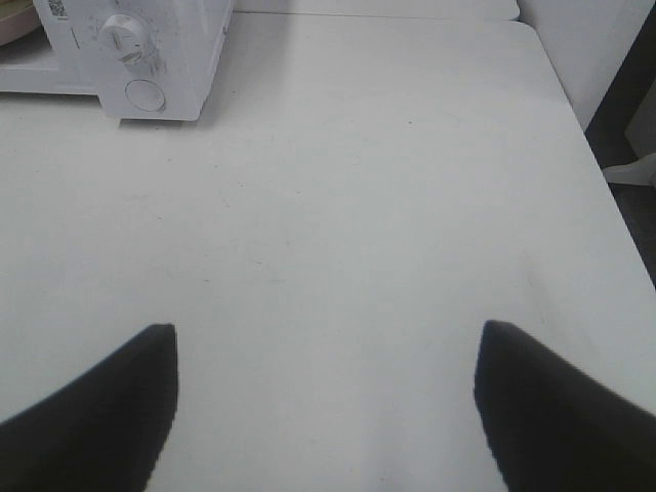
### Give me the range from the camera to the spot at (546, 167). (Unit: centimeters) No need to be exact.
approximately 51 cm

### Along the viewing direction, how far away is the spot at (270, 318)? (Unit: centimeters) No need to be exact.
approximately 39 cm

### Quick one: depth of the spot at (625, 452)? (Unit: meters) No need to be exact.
approximately 0.07 m

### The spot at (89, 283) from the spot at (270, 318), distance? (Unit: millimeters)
approximately 148 mm

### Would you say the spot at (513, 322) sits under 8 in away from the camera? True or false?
false

